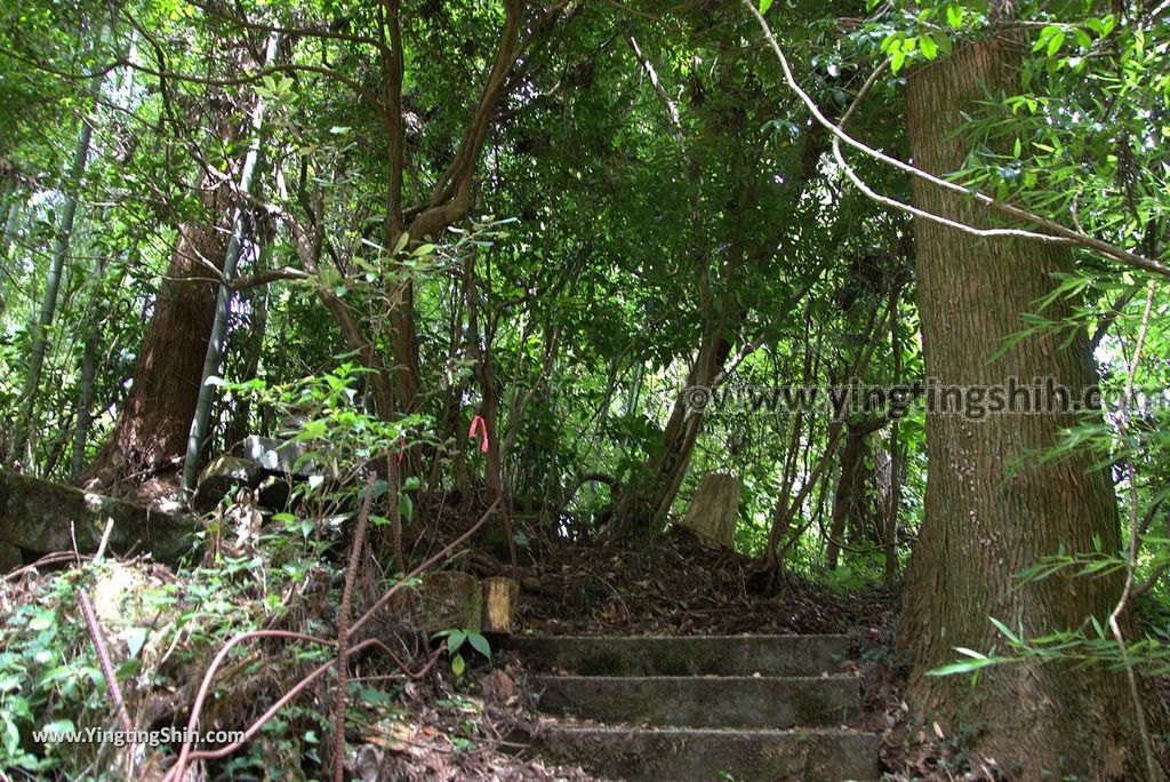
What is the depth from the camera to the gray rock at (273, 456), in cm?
385.0
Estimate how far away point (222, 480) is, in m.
3.87
